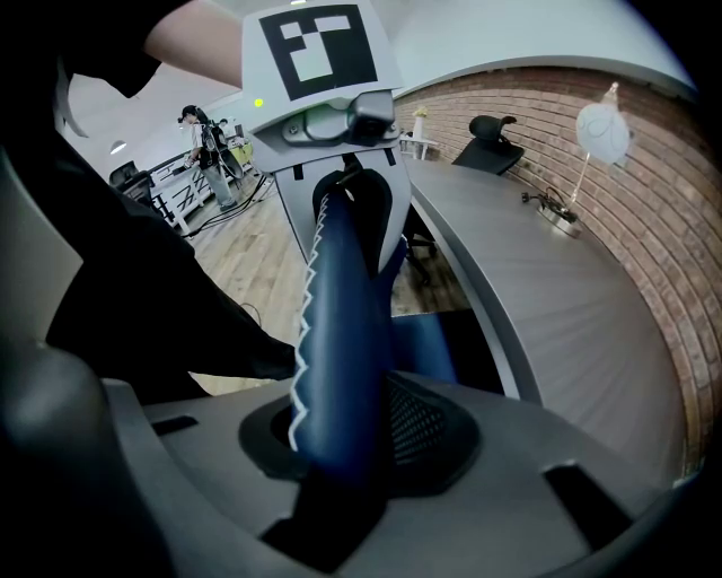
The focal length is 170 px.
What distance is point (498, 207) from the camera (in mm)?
279

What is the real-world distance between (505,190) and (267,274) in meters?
1.377

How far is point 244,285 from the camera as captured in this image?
3.571ft

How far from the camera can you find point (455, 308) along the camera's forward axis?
0.980 meters

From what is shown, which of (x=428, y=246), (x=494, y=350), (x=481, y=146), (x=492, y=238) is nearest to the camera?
(x=494, y=350)

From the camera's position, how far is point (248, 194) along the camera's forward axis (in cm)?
227.6

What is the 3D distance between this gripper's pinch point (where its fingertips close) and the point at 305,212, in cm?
11.2

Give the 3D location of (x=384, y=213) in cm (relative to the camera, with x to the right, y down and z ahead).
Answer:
(2.0, -6.0, 13.5)

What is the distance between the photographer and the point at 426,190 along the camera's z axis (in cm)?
29.9

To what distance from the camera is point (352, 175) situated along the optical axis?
12.4 cm

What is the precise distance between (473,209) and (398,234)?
0.724 ft

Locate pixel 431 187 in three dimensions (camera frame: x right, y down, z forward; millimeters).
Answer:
(150, -204, 310)

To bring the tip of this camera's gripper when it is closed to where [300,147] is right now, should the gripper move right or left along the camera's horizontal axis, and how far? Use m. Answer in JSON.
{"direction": "left", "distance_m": 0.032}

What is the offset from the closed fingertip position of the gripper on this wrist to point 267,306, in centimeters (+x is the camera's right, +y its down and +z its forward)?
(-56.5, 7.5, 87.6)

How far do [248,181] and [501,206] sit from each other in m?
4.140

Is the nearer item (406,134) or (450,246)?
(450,246)

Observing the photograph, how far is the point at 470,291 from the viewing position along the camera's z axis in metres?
0.186

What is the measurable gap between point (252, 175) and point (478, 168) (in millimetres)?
4383

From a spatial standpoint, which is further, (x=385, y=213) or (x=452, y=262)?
(x=452, y=262)

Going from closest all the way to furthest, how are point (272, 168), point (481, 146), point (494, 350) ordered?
1. point (272, 168)
2. point (494, 350)
3. point (481, 146)

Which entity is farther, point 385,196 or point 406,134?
point 406,134

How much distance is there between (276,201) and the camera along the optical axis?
6.596 ft

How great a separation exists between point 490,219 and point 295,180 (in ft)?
0.989

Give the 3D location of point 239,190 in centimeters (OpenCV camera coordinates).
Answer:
(-218.4, -174.7, 247.6)

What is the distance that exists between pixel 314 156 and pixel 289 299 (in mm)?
1026

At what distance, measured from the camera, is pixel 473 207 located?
264 mm

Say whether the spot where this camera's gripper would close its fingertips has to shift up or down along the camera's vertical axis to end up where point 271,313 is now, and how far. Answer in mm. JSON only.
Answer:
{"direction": "down", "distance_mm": 112}
